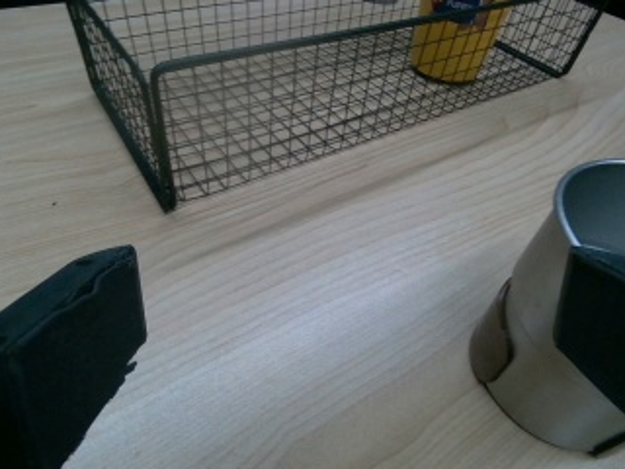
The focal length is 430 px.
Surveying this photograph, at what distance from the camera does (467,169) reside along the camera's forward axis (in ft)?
0.91

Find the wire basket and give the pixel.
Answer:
(284, 108)

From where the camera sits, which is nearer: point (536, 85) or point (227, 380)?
point (227, 380)

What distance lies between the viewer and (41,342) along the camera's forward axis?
0.06 metres

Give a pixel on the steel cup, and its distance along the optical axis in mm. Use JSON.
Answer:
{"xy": [540, 311], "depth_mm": 138}

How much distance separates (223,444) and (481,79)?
0.35 meters

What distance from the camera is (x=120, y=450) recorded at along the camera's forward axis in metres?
0.15

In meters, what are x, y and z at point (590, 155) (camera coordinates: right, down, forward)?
(0.198, -0.056, 0.302)

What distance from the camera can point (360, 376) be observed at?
175 mm

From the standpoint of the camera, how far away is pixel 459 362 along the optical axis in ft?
0.60

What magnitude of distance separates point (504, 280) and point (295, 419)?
128 millimetres

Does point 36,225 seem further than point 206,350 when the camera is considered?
Yes

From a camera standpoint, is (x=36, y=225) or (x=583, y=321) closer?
(x=583, y=321)

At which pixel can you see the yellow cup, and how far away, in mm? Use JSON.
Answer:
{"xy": [454, 38], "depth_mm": 321}

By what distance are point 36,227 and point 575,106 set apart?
0.40 metres

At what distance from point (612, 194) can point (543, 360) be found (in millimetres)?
67

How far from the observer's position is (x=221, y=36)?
0.38 metres

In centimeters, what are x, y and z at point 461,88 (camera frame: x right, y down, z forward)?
(12.3, -12.0, 35.0)

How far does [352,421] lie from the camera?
0.16 metres

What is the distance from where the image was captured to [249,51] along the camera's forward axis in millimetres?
186
